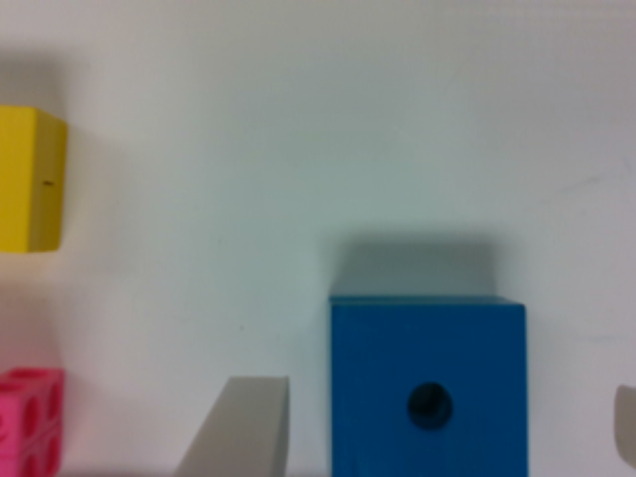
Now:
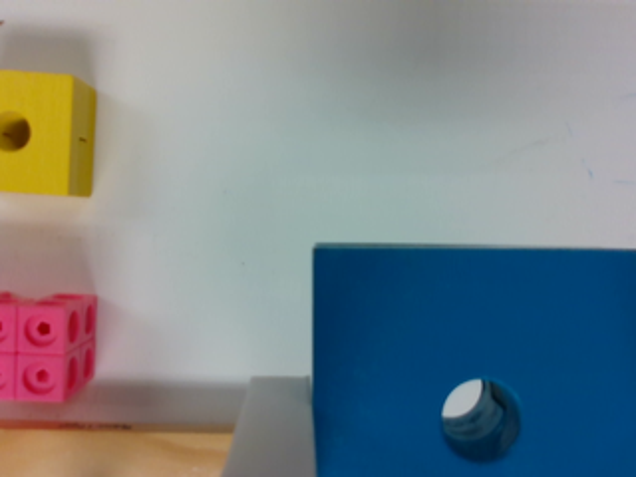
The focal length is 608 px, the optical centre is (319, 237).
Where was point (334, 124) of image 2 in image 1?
[355, 133]
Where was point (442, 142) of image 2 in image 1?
[502, 156]
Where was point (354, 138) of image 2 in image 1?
[383, 152]
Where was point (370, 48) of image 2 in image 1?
[403, 30]
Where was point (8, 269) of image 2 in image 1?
out of view
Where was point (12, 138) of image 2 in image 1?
out of view
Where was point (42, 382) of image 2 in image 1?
out of view
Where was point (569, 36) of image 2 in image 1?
out of view
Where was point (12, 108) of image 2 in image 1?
out of view
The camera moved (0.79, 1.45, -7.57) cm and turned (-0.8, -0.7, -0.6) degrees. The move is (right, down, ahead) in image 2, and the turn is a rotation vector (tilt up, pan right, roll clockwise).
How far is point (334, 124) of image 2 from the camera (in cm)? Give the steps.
Match in image 1: (355, 133)
Lens distortion: small
Without the rotation = (355, 133) rotated by (0.8, 0.7, 0.6) degrees = (364, 125)
Disparity in x = 364 - 334 = 30 px
Pixels from centre = 364 - 319 = 45 px
Depth = (focal length * move right - pixels from centre * move ahead) / disparity = (608 * 0.79 - 45 * (-7.57)) / 30 = (480.32 - (-340.65)) / 30 = 820.97 / 30 = 27.4 cm
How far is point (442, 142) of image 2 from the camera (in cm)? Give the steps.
Match in image 1: (502, 156)
Lens distortion: small
Without the rotation = (502, 156) rotated by (0.8, 0.7, 0.6) degrees = (511, 149)
Disparity in x = 511 - 442 = 69 px
Pixels from centre = 511 - 319 = 192 px
Depth = (focal length * move right - pixels from centre * move ahead) / disparity = (608 * 0.79 - 192 * (-7.57)) / 69 = (480.32 - (-1453.44)) / 69 = 1933.76 / 69 = 28.0 cm
